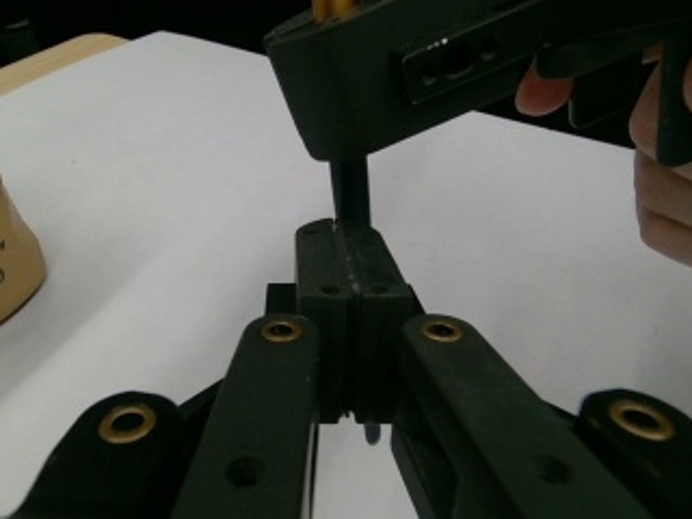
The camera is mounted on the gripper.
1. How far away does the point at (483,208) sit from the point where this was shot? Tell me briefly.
It's about 0.300 m away.
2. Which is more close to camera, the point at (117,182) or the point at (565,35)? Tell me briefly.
Going with the point at (565,35).
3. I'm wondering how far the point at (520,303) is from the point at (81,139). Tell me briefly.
Around 0.295 m.
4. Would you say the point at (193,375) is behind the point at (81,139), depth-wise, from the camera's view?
no
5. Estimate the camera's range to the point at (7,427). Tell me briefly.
It's roughly 0.171 m from the lens.
